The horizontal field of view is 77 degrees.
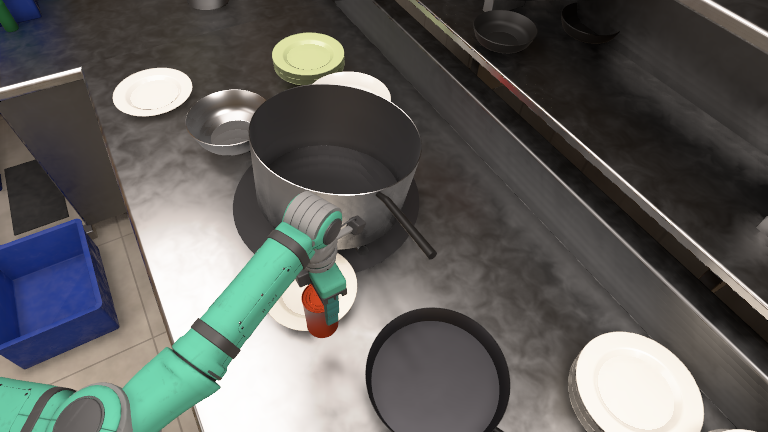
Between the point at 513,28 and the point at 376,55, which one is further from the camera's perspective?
the point at 376,55

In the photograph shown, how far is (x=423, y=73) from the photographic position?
1640mm

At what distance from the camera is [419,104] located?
5.539 ft

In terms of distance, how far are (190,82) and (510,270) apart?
1.25 m

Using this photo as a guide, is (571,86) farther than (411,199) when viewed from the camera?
No

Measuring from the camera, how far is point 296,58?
174.6 cm

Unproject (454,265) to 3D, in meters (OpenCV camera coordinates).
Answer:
(0.189, 0.133, 1.292)

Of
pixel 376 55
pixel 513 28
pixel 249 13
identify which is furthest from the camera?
pixel 249 13

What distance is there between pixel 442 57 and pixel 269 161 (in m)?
0.65

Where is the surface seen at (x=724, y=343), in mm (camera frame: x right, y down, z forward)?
(708, 265, 1000)

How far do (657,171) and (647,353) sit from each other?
16.21 inches

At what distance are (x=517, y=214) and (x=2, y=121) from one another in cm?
306.0

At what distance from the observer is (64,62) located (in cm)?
176.1

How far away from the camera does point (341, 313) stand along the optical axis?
117.5 centimetres

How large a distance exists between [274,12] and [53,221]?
1539 mm

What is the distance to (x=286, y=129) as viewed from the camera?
140.6 centimetres

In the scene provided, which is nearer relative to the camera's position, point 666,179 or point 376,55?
point 666,179

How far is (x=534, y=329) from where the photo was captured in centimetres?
118.8

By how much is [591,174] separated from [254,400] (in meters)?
1.74

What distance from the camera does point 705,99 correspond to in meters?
1.22

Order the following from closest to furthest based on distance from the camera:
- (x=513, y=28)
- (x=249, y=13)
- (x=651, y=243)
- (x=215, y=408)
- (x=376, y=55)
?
1. (x=215, y=408)
2. (x=651, y=243)
3. (x=513, y=28)
4. (x=376, y=55)
5. (x=249, y=13)

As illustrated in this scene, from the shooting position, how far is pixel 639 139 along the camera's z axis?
116.3 cm

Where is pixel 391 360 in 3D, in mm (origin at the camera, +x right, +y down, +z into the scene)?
(18, 337, 1123)
